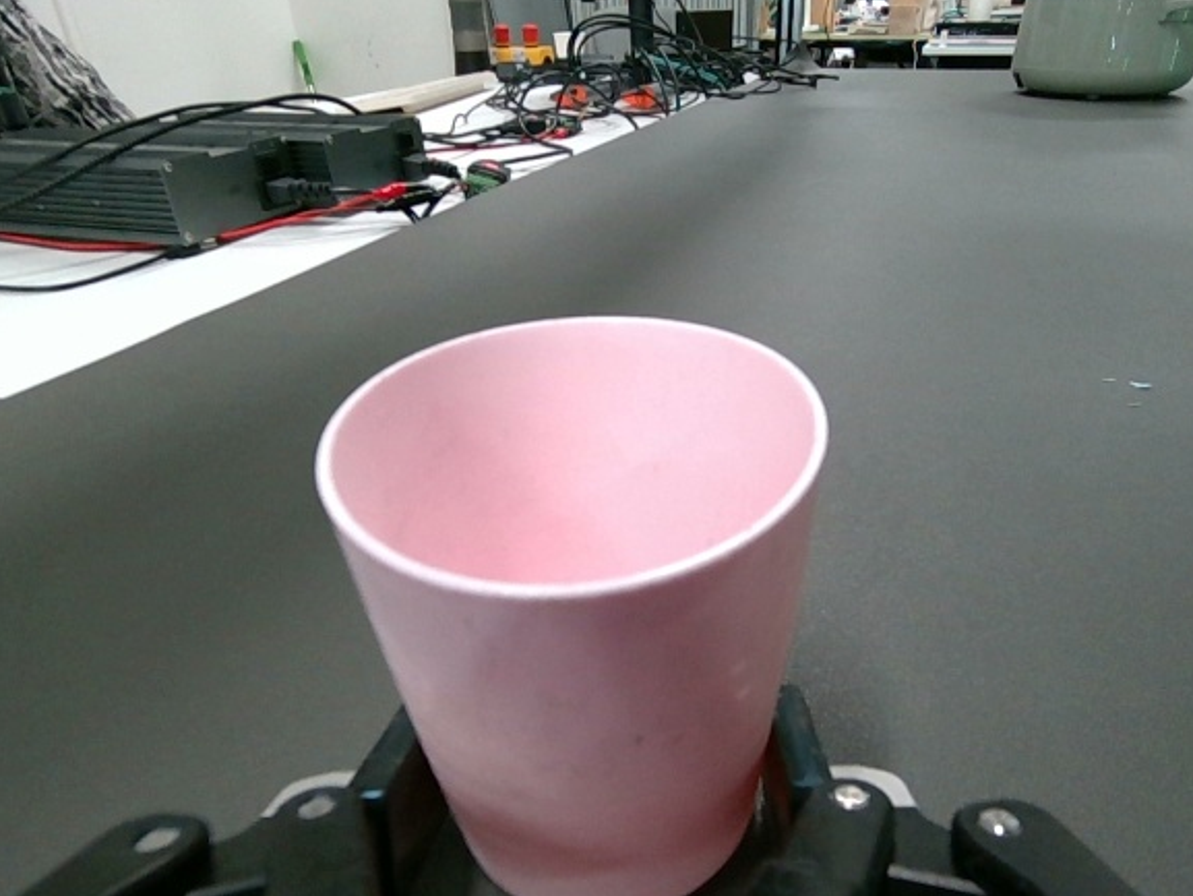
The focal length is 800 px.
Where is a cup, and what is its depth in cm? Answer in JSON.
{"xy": [567, 501], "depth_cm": 15.5}
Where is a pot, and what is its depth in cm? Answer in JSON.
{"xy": [1115, 25], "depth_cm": 105.1}
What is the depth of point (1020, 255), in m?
0.463
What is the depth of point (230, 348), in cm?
36.5
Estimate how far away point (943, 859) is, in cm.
10.7
